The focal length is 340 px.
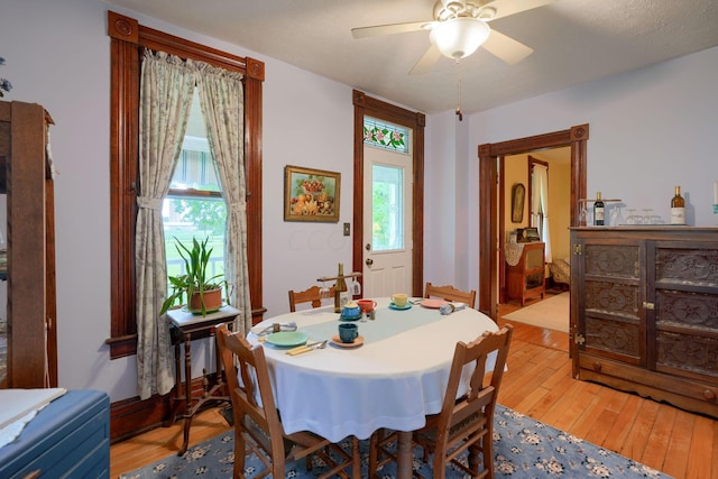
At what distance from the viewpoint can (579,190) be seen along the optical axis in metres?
3.32

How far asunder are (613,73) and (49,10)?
424cm

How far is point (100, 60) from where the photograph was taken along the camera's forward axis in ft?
6.79

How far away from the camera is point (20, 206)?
108cm

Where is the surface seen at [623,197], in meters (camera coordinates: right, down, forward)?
(2.42, -0.38, 3.07)

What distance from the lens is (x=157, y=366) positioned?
2.20 meters

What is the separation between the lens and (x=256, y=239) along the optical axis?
107 inches

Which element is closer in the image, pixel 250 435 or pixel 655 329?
pixel 250 435

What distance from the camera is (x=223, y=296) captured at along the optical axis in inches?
103

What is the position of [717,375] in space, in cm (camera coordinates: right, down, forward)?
(243, 92, 228)

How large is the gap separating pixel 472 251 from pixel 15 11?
4.32m

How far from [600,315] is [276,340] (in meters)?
2.72

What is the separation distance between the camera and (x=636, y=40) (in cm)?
248

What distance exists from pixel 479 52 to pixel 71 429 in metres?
3.23

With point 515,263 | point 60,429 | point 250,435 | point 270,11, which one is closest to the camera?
point 60,429

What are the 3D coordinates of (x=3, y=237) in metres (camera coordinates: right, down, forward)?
(-1.17, -0.01, 1.11)

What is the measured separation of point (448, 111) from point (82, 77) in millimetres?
3471

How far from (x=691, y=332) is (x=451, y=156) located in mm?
2687

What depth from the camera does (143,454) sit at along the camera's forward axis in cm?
199

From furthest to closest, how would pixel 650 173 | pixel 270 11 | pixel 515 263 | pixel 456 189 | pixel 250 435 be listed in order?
pixel 515 263
pixel 456 189
pixel 650 173
pixel 270 11
pixel 250 435

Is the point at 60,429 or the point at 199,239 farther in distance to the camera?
the point at 199,239

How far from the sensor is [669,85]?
9.21ft

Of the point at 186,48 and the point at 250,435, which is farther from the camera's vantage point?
the point at 186,48
